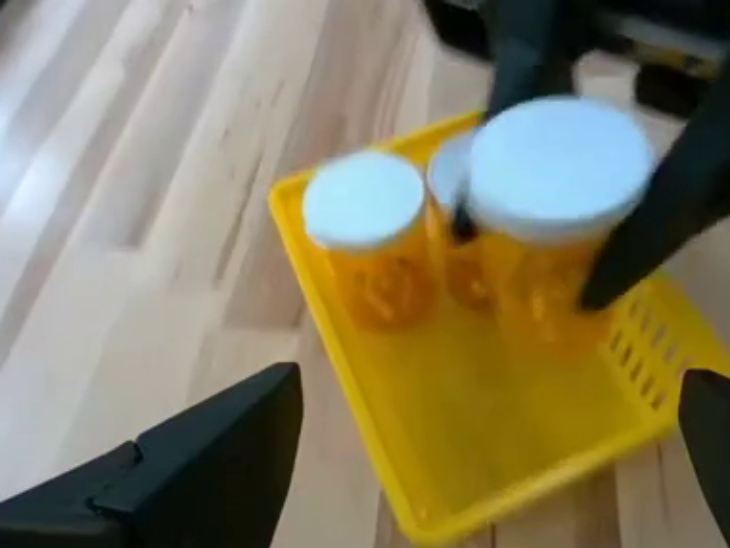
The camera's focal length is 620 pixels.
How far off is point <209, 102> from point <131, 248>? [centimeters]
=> Roughly 11cm.
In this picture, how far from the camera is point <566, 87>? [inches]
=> Depth: 7in.
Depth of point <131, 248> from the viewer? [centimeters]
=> Around 33cm.
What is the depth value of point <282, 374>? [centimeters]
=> That's 10cm.
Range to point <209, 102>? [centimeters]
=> Looks like 39cm.
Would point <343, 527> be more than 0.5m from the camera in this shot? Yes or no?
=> No.
